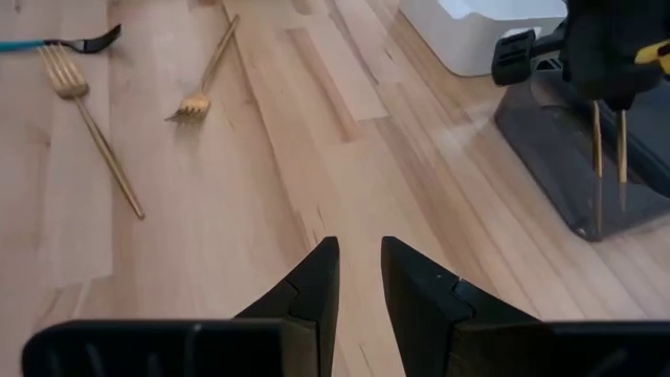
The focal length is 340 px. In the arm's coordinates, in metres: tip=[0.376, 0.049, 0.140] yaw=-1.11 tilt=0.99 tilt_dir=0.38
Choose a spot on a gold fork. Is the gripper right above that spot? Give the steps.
Gold fork: at (68, 82)
Where the gripper would land: (322, 347)
Offset right in the picture: about -0.252 m
Offset up in the picture: about 0.224 m
Picture right, in the arm's axes = (cos(yaw), sin(yaw)) = (cos(-1.11), sin(-1.11)) = (0.445, -0.896)
Picture up, in the arm's axes = (-sin(yaw), cos(yaw)) = (0.896, 0.445)
Move = offset right * picture right + offset up * picture up = -0.252 * (0.445, -0.896) + 0.224 * (0.896, 0.445) = (0.089, 0.325) m
New position = tip + move = (0.376, 0.049) + (0.089, 0.325) = (0.465, 0.374) m
Length of the move = sqrt(0.089^2 + 0.325^2) = 0.337 m
Lined up (within 0.02 m)? 0.337 >= 0.02, so no
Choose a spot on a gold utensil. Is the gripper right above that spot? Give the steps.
Gold utensil: at (192, 111)
Where the gripper would land: (322, 347)
Offset right in the picture: about -0.134 m
Offset up in the picture: about 0.207 m
Picture right, in the arm's axes = (cos(yaw), sin(yaw)) = (cos(-1.11), sin(-1.11)) = (0.445, -0.896)
Picture up, in the arm's axes = (-sin(yaw), cos(yaw)) = (0.896, 0.445)
Move = offset right * picture right + offset up * picture up = -0.134 * (0.445, -0.896) + 0.207 * (0.896, 0.445) = (0.126, 0.212) m
New position = tip + move = (0.376, 0.049) + (0.126, 0.212) = (0.502, 0.261) m
Length of the move = sqrt(0.126^2 + 0.212^2) = 0.247 m
Lined up (within 0.02 m)? 0.247 >= 0.02, so no
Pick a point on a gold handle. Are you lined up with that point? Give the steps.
Gold handle: at (98, 137)
Where the gripper would land: (322, 347)
Offset right in the picture: about -0.203 m
Offset up in the picture: about 0.162 m
Picture right, in the arm's axes = (cos(yaw), sin(yaw)) = (cos(-1.11), sin(-1.11)) = (0.445, -0.896)
Picture up, in the arm's axes = (-sin(yaw), cos(yaw)) = (0.896, 0.445)
Move = offset right * picture right + offset up * picture up = -0.203 * (0.445, -0.896) + 0.162 * (0.896, 0.445) = (0.055, 0.254) m
New position = tip + move = (0.376, 0.049) + (0.055, 0.254) = (0.431, 0.303) m
Length of the move = sqrt(0.055^2 + 0.254^2) = 0.260 m
Lined up (within 0.02 m)? 0.260 >= 0.02, so no
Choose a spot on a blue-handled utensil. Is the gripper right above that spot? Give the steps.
Blue-handled utensil: at (87, 46)
Where the gripper would land: (322, 347)
Offset right in the picture: about -0.260 m
Offset up in the picture: about 0.284 m
Picture right, in the arm's axes = (cos(yaw), sin(yaw)) = (cos(-1.11), sin(-1.11)) = (0.445, -0.896)
Picture up, in the arm's axes = (-sin(yaw), cos(yaw)) = (0.896, 0.445)
Move = offset right * picture right + offset up * picture up = -0.260 * (0.445, -0.896) + 0.284 * (0.896, 0.445) = (0.139, 0.359) m
New position = tip + move = (0.376, 0.049) + (0.139, 0.359) = (0.515, 0.408) m
Length of the move = sqrt(0.139^2 + 0.359^2) = 0.385 m
Lined up (within 0.02 m)? 0.385 >= 0.02, so no
